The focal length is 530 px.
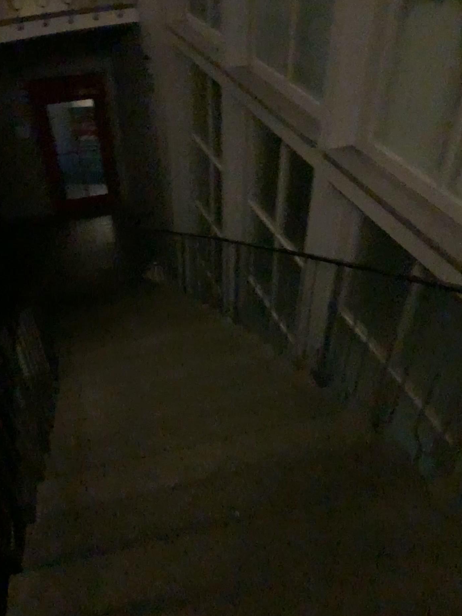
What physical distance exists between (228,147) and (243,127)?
12.3 inches

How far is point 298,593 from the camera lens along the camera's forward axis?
5.18ft

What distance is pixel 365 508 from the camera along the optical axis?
1.95 metres

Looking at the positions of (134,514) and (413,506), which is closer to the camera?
(413,506)

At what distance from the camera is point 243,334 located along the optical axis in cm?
460

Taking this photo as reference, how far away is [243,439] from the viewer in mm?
2634

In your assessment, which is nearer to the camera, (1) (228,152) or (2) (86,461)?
(2) (86,461)

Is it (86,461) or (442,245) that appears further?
(86,461)

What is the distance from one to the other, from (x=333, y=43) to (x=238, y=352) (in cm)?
226

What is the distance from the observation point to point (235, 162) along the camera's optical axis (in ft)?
15.7

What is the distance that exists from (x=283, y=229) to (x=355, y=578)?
310 cm

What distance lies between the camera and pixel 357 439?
2.55 meters

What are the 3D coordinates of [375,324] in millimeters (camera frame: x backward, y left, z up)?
(-3594, -985, -113)

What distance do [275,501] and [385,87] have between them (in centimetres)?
213

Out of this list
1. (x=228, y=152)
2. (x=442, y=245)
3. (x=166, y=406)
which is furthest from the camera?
(x=228, y=152)

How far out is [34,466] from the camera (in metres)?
2.48

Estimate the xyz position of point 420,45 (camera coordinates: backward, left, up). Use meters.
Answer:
(-2.47, -0.89, 1.23)

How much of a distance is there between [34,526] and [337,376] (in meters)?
1.78

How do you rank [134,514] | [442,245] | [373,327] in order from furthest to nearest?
1. [373,327]
2. [442,245]
3. [134,514]

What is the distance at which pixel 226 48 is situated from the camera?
170 inches

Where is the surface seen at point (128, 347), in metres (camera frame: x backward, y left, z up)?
(-4.61, 0.89, -0.34)

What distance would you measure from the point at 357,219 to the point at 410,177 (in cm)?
76

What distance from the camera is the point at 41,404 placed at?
2.42 metres
